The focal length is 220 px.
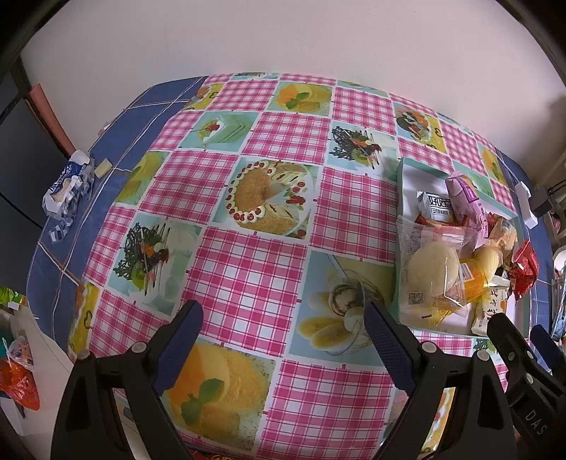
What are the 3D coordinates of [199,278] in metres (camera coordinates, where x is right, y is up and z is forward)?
(-0.092, -0.040, 0.228)

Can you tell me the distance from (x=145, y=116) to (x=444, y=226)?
24.32 inches

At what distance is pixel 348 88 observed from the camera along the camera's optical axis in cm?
36.6

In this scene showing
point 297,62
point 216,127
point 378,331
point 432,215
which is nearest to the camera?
point 378,331

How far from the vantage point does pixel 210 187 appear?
0.28m

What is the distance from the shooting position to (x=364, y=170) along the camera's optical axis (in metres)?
0.28

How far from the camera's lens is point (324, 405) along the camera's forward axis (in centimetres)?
16.9

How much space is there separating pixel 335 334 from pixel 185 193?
10.22 inches

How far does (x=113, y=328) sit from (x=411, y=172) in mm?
467

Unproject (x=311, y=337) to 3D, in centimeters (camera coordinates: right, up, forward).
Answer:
(2.9, -9.4, 20.2)

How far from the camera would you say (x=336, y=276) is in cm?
22.7

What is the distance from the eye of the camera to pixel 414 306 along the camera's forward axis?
0.18 m

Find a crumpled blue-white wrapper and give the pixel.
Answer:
[67, 187]

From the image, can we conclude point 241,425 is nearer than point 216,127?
Yes

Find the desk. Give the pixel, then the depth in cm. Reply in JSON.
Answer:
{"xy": [247, 269], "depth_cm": 23.2}

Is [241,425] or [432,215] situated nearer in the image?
[241,425]

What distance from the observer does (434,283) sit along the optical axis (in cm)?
16.3

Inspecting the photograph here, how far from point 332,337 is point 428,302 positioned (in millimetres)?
103

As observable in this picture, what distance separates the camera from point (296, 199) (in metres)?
0.27
